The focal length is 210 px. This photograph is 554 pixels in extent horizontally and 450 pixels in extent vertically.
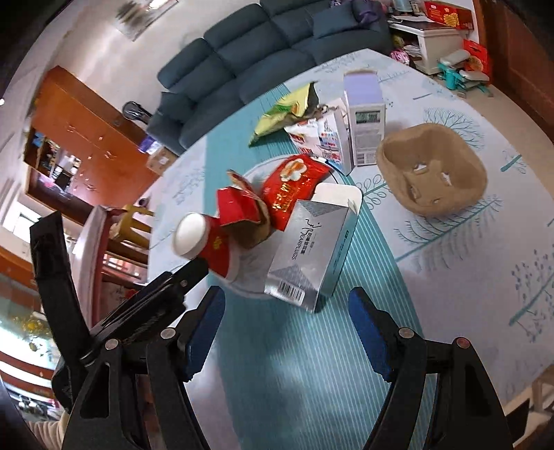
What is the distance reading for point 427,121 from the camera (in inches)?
8.28

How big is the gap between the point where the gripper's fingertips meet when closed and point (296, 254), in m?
0.08

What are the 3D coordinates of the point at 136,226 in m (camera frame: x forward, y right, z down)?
(1.538, -1.318, -0.093)

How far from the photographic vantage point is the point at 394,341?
0.07m

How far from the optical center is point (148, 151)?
1857 mm

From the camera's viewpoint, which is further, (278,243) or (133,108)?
(133,108)

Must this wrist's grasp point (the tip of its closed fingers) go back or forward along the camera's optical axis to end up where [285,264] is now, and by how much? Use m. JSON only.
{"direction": "forward", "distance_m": 0.077}

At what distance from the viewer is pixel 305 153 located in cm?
25.5

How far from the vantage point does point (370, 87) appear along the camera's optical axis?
0.468ft

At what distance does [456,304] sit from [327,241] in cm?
13.8

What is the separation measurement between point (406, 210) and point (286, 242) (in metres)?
0.13

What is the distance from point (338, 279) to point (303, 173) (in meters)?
0.13

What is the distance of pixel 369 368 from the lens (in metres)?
0.15

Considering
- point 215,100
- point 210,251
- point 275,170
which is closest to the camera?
point 210,251

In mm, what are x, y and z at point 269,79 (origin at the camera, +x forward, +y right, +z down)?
(1174, -118, -1087)

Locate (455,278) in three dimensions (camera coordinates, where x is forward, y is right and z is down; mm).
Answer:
(145, 152, 37)

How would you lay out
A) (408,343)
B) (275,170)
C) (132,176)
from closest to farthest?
(408,343) < (275,170) < (132,176)

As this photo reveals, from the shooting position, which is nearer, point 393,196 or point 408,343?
point 408,343

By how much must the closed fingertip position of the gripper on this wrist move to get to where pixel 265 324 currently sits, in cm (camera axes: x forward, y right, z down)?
(8.6, -2.4, 5.7)

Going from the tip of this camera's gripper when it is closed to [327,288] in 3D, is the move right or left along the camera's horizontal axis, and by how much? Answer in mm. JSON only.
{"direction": "right", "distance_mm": 35}

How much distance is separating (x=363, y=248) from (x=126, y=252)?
1524 millimetres

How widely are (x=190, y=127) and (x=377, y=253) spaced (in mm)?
1700

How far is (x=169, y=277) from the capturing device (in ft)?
0.48

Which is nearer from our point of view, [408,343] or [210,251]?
[408,343]

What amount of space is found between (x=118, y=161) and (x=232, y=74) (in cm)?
166.1

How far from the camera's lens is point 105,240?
87.5 centimetres

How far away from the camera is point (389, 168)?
0.17 meters
